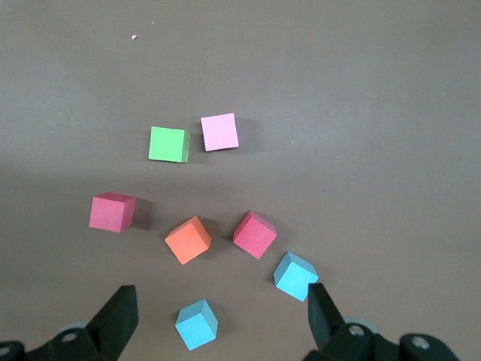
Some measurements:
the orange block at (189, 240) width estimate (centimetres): 7.2
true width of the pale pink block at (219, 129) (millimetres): 58
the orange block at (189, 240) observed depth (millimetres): 541
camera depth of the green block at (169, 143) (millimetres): 515
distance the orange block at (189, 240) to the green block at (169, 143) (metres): 0.182
